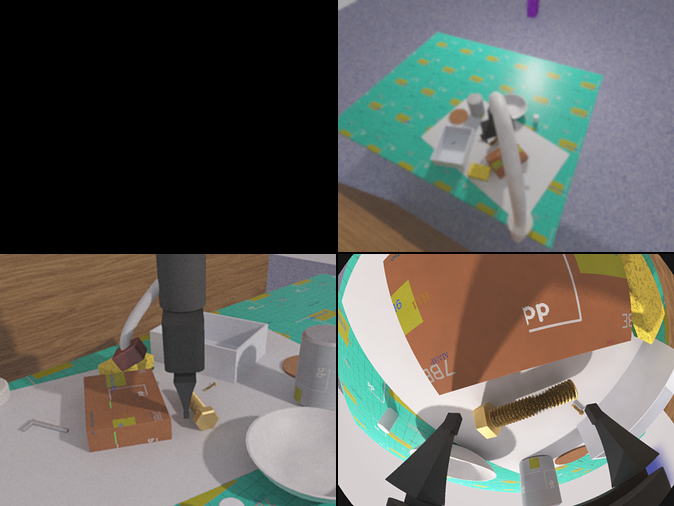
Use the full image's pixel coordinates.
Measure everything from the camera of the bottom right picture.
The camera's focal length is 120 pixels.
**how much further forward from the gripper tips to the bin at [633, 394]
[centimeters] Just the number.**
0.8

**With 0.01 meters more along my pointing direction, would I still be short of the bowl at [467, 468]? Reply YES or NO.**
YES.

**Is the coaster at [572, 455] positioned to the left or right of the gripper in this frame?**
right

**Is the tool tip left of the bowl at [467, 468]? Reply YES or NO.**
NO.

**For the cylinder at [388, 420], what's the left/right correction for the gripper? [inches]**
left by 7.7

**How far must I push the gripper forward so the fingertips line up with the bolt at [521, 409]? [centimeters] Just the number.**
1.4

